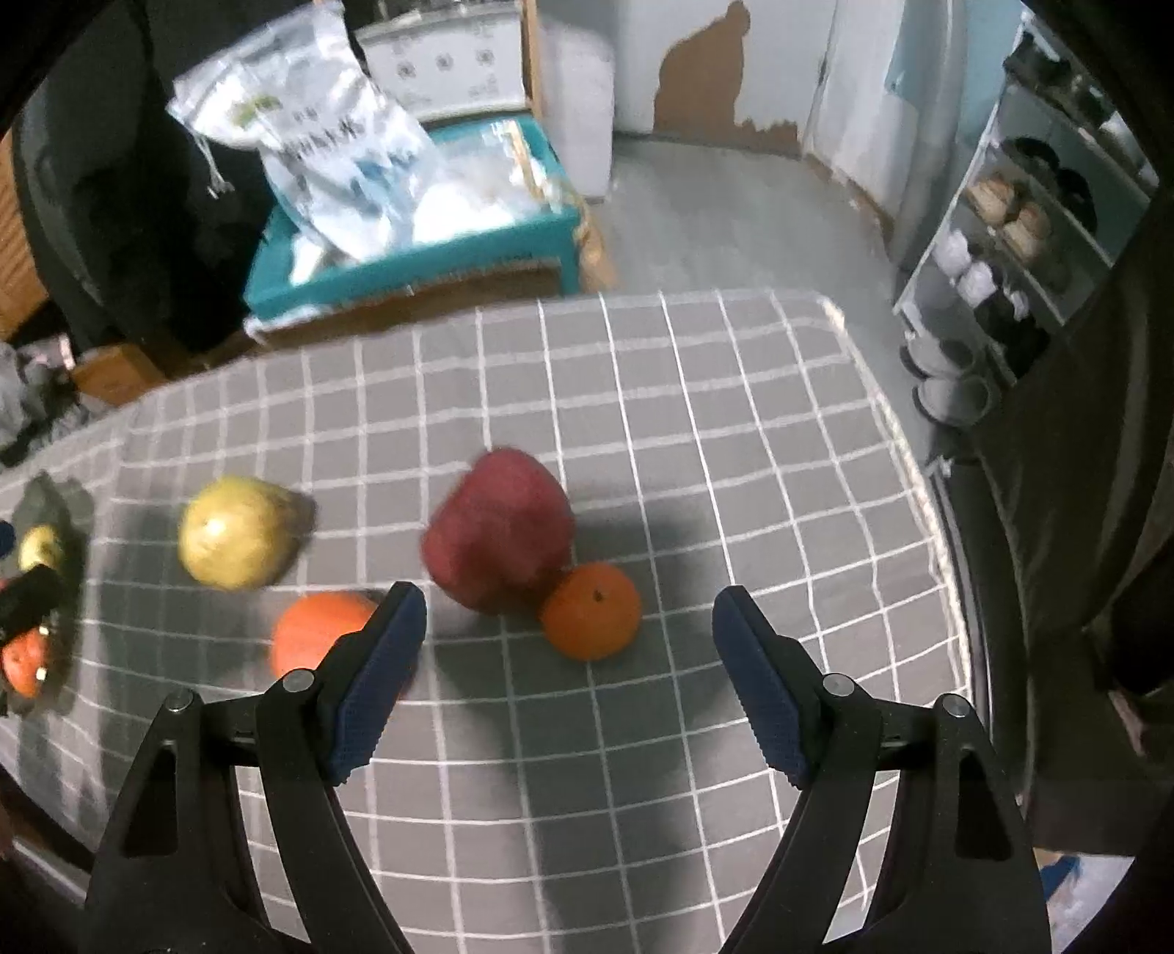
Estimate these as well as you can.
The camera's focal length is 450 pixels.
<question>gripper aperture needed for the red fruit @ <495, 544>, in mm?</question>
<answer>The red fruit @ <495, 544>: about 59 millimeters.</answer>
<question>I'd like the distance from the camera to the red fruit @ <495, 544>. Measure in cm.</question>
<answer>17.7 centimeters or so.</answer>
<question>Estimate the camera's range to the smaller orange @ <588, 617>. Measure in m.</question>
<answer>Somewhere near 0.184 meters.</answer>
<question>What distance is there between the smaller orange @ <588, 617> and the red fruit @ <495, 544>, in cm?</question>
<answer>roughly 5.0 centimeters</answer>
